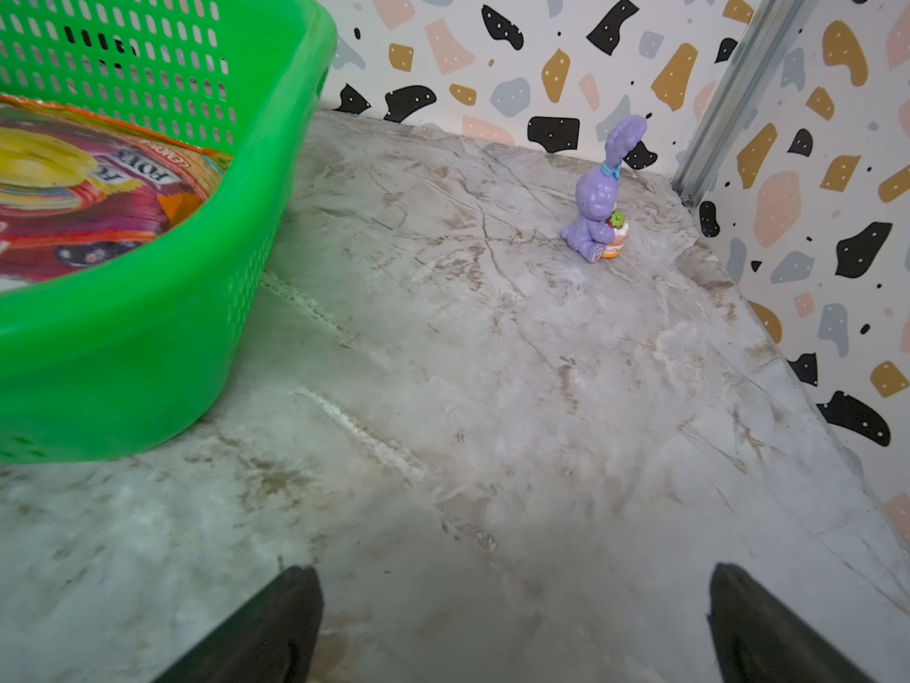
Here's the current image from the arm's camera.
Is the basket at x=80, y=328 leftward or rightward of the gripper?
left
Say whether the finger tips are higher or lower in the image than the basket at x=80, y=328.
lower
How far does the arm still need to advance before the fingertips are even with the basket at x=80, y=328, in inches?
roughly 0.4in
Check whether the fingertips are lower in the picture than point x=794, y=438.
yes
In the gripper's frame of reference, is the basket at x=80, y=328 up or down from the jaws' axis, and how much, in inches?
up 2.2in
